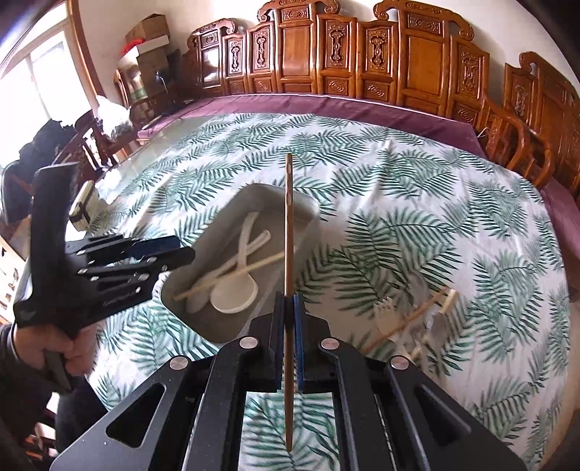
[request] Estimate the real-world distance between the spot at [290, 395] and the spot at [398, 281]. Use inches.
[reply] 8.0
[request] I want to know how far the spot at [323, 354] is from the camera. Use inches.
[reply] 3.0
[request] Determine whether the spot at [255, 334] is positioned at a distance of less than 2.1 inches from the camera. Return a boolean.
[reply] false
[request] How much farther into the scene does the spot at [193, 230] lie than the spot at [398, 281], in inches?
[reply] 3.8
